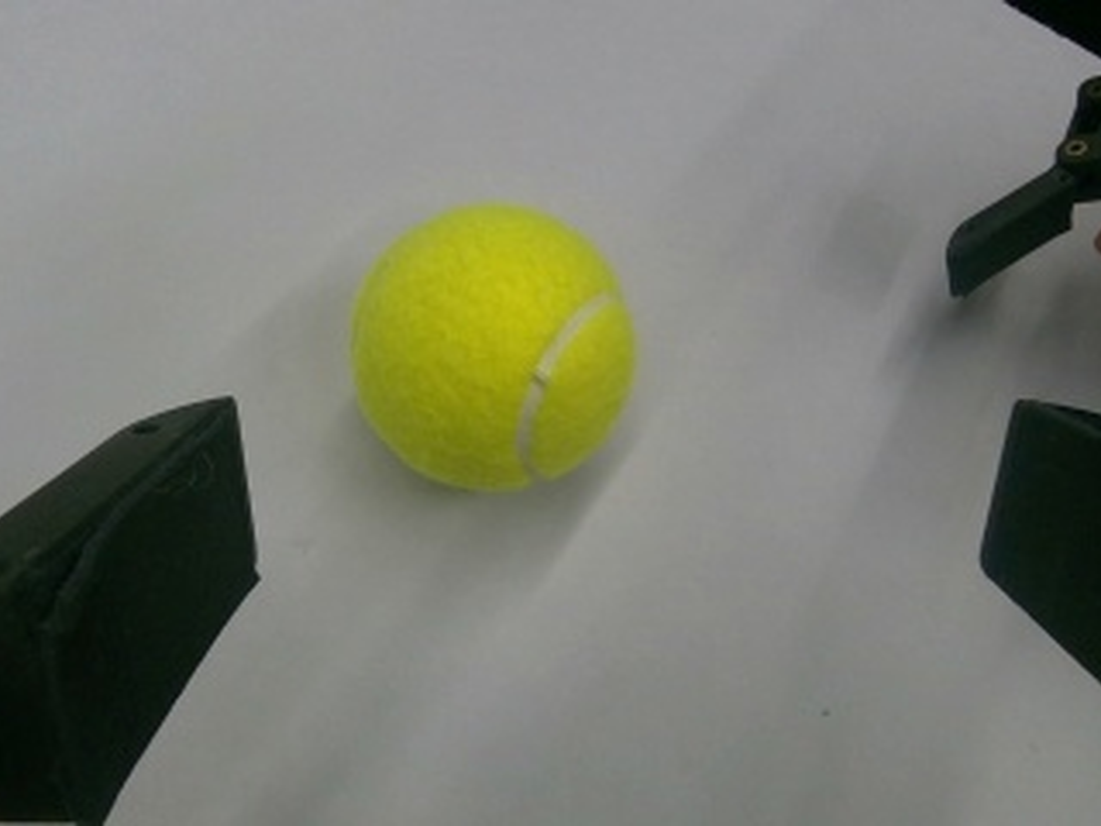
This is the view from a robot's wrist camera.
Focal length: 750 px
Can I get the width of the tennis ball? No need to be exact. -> Approximately 61 millimetres
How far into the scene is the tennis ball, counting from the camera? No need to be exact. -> Approximately 146 millimetres
